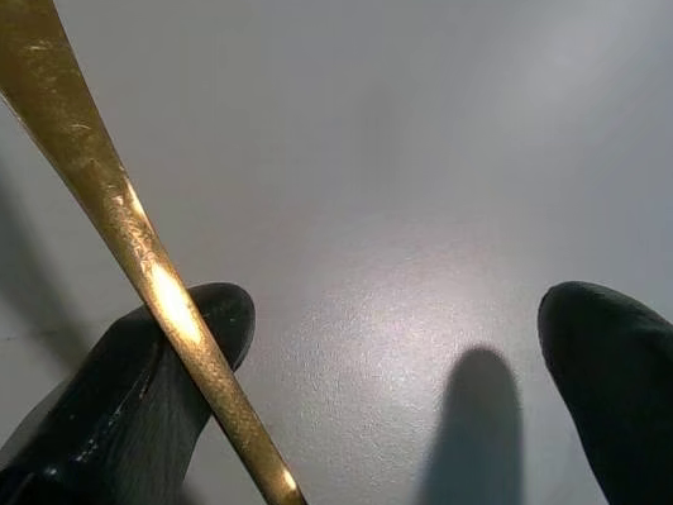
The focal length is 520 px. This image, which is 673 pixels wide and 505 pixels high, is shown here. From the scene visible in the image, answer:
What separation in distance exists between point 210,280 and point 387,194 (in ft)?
0.162

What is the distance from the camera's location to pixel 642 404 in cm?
6.9

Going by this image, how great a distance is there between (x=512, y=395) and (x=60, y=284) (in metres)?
0.101

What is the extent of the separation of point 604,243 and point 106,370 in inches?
4.93

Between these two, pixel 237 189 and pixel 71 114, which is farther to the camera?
pixel 237 189

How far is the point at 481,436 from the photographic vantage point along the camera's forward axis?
108 millimetres

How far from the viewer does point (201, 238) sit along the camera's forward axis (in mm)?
119

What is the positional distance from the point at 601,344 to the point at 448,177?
2.66 inches

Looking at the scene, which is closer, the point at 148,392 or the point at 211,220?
the point at 148,392

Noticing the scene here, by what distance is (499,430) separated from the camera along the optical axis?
10.9 cm

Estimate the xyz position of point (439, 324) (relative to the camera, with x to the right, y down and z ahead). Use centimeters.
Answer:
(2.4, 1.7, 11.9)

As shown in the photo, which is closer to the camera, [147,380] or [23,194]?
[147,380]

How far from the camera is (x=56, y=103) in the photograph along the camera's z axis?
0.071 meters

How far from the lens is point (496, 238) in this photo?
0.431 feet

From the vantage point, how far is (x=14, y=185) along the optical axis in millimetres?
114

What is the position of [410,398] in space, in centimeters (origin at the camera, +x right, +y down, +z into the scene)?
(1.6, 3.1, 11.0)

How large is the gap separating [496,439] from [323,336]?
43 mm

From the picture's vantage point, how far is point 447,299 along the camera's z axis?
122 mm

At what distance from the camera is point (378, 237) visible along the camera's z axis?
0.126 meters

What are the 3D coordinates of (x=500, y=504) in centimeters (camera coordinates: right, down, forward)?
(3.3, 5.1, 10.2)
